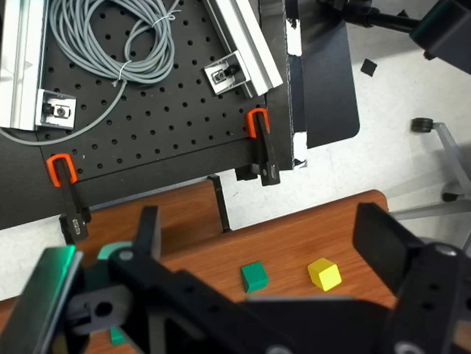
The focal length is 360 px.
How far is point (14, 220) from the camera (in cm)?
43.9
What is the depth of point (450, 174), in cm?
151.7
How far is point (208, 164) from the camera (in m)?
0.478
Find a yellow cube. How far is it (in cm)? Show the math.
Pixel: (325, 274)
Edges: (312, 281), (338, 266)
Size in the image = √((338 − 312)² + (281 − 266)²) = 30 px
Actual size ≈ 4.2 cm
Depth = focal length × actual size / size in the image = 360 × 4.2 / 30 = 50.4 cm
